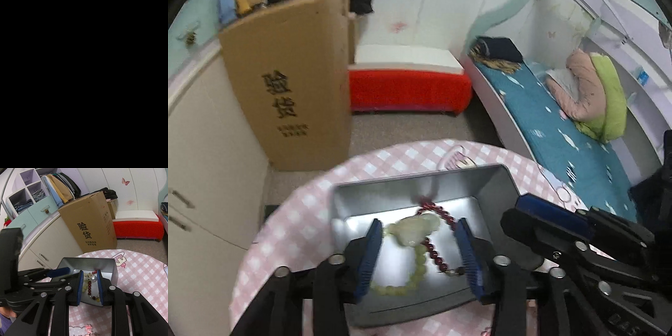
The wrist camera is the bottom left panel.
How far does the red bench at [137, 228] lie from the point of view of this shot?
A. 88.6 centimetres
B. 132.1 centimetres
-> A.
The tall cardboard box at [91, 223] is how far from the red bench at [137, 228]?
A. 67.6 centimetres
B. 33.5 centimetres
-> A.
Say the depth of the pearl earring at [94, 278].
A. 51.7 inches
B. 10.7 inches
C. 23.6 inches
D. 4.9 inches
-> D.
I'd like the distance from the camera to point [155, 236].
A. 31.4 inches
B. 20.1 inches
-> A.
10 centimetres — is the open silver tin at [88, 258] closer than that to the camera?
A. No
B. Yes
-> A.
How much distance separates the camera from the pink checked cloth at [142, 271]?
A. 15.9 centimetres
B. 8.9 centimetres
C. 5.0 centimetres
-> A.
